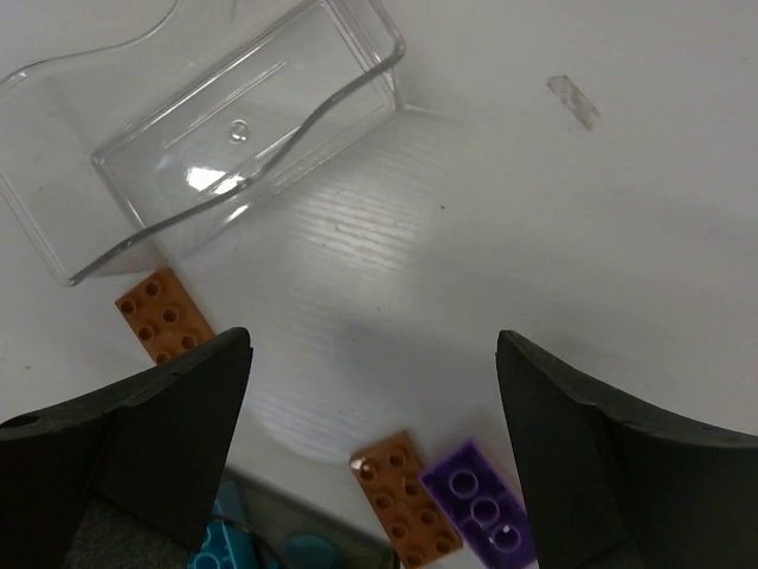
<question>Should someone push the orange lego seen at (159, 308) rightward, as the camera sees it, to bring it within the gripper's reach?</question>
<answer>yes</answer>
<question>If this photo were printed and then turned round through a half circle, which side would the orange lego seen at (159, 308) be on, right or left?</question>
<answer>right</answer>
